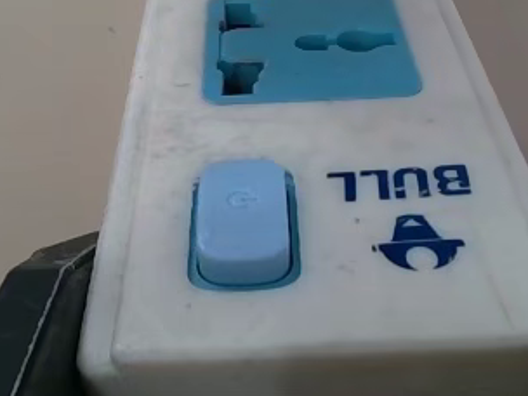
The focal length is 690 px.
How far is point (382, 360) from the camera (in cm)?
6.8
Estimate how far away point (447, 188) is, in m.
0.08
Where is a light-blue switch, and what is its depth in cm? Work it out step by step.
Pixel: (242, 209)
Endpoints: (195, 223), (289, 223)
Size in pixels = 289 - 195 = 94 px
Physical size ≈ 1.0 cm
Distance = focal length × physical size / size in pixels = 690 × 1.0 / 94 = 7.3 cm
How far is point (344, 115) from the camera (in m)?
0.09
